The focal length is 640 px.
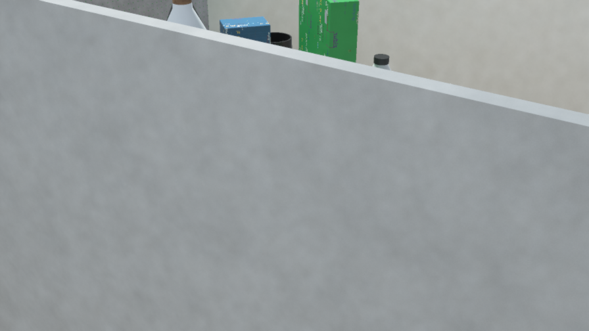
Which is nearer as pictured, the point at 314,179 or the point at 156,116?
the point at 314,179

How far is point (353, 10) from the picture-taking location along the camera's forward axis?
3.549 feet

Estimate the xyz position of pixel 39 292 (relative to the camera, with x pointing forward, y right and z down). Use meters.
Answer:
(0.975, -0.392, 0.195)

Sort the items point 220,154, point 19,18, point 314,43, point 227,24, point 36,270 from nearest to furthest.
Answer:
point 220,154
point 19,18
point 36,270
point 314,43
point 227,24

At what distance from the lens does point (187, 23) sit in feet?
3.244

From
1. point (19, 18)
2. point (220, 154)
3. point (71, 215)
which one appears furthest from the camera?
point (71, 215)

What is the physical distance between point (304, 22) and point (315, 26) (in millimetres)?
79

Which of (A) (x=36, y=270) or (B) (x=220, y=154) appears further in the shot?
(A) (x=36, y=270)

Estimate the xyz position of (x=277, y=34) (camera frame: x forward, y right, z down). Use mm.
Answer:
(1471, -40, -304)

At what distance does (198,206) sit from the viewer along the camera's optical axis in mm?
670

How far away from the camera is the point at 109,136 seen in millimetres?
708

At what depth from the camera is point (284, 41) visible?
1411 mm

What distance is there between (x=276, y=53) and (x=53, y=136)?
0.371 meters

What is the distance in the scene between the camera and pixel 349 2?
42.28 inches

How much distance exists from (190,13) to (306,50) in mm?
319

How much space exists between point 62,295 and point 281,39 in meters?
0.788

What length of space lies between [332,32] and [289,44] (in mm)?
347

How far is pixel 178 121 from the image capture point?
0.633 metres

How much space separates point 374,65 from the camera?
124.5cm

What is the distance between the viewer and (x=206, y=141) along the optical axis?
622 millimetres

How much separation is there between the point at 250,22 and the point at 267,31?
42 mm

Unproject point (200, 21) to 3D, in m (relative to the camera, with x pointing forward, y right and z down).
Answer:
(1.009, -0.150, -0.229)
